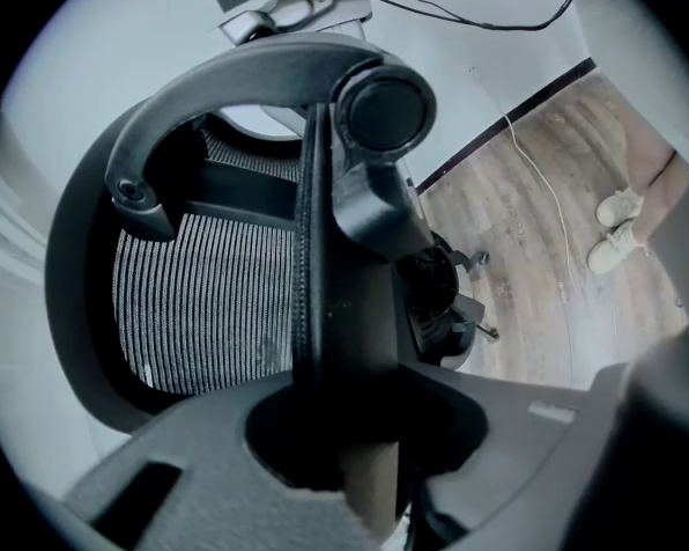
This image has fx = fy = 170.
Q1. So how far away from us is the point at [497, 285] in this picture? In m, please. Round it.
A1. Approx. 0.75 m.

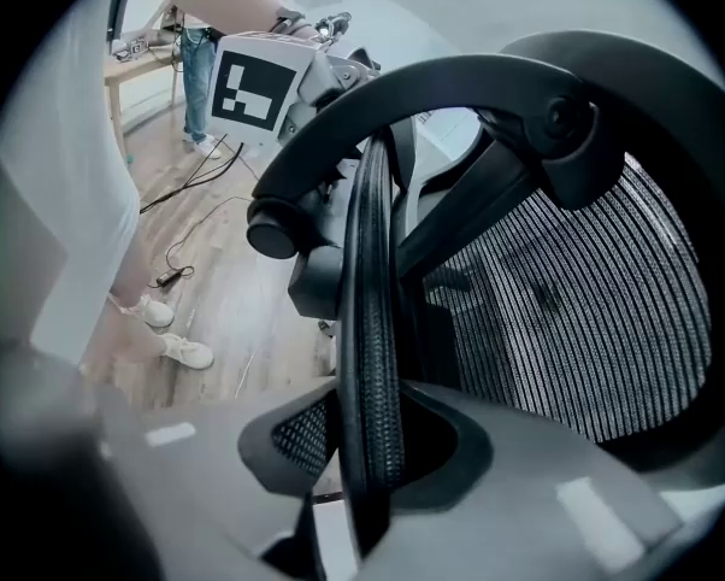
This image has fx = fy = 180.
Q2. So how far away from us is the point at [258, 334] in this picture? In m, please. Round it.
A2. Approx. 0.92 m.

